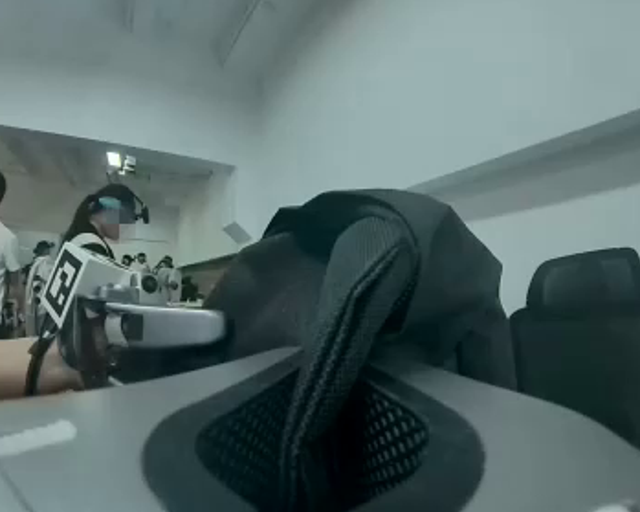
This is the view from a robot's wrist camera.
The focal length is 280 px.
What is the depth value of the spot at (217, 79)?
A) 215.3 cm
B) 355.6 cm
A
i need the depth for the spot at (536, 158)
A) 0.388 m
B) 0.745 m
B
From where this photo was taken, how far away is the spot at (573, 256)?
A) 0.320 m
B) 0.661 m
B
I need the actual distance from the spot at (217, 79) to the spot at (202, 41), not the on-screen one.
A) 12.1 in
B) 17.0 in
B
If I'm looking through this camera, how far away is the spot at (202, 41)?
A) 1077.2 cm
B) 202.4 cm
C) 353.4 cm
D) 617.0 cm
B
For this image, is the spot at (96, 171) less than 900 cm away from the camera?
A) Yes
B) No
A
